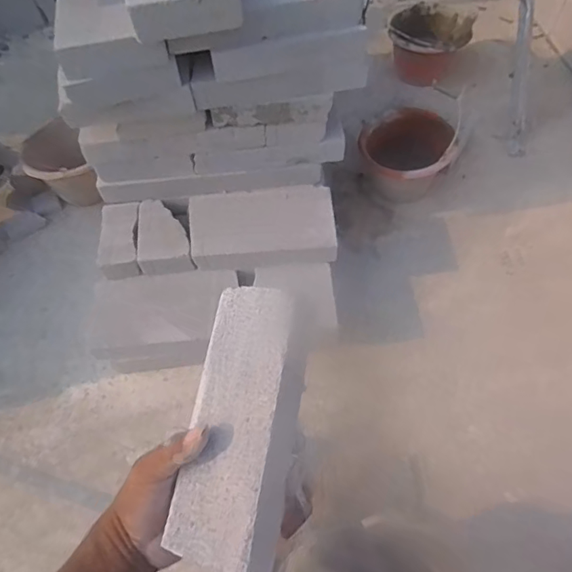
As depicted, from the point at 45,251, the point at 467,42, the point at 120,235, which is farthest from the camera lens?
the point at 467,42

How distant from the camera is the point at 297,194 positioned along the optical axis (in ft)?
4.49

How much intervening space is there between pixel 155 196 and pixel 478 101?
46.04 inches

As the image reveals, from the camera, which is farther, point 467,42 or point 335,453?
point 467,42

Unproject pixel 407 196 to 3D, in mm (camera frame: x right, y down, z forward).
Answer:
(394, -291, 1640)

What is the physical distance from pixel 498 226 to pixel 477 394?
22.20 inches

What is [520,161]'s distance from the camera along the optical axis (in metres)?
1.75

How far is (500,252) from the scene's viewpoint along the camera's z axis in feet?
5.13

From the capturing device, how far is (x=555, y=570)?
115.6cm

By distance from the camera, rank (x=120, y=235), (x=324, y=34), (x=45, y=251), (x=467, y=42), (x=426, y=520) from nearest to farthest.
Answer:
(x=324, y=34) < (x=426, y=520) < (x=120, y=235) < (x=45, y=251) < (x=467, y=42)

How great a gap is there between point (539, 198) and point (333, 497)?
1.17 meters

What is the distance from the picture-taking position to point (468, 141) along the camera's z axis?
1762 mm

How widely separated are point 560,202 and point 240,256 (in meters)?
1.10

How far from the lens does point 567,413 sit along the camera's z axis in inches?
52.44

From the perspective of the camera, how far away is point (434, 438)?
129.2 cm

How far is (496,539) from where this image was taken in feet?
3.88

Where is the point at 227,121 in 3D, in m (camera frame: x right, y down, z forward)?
(-0.141, -0.395, 1.195)

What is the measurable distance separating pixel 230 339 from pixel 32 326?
4.162 ft

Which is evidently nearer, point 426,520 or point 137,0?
point 137,0

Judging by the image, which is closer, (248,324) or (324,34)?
(248,324)

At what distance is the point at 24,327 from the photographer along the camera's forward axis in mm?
1469

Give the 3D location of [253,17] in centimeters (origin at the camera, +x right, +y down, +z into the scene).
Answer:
(-6.2, -52.0, 95.4)

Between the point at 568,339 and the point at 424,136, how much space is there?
69.9cm
